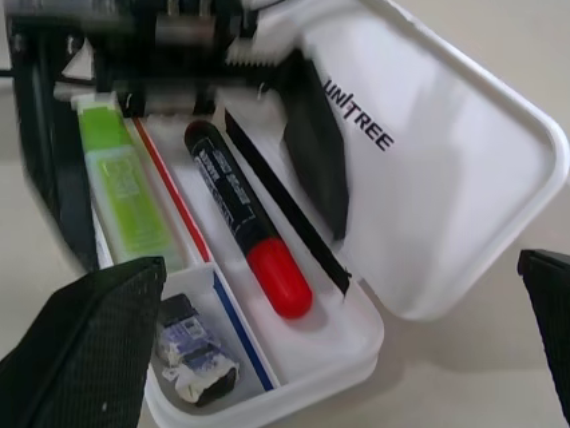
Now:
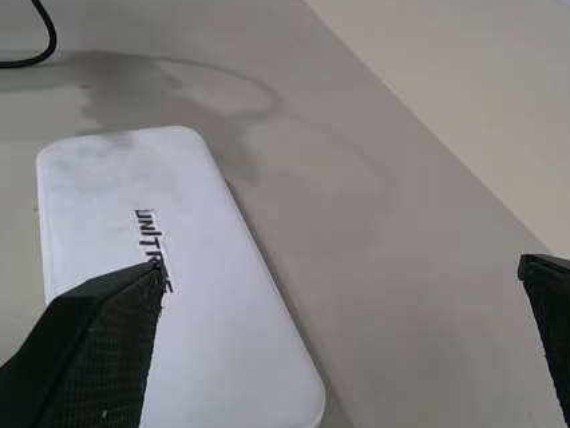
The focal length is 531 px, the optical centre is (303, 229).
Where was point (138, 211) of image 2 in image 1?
moved
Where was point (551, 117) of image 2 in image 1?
[533, 58]
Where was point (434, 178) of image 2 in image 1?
hidden
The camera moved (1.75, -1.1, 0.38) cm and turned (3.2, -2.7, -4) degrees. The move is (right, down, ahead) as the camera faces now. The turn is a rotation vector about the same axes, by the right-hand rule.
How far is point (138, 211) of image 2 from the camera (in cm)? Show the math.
Match in image 1: it moved, so can't triangulate
Estimated depth ≈ 24.1 cm
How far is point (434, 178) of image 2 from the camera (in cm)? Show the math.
Match in image 1: hidden, so can't triangulate
Estimated depth ≈ 33.0 cm
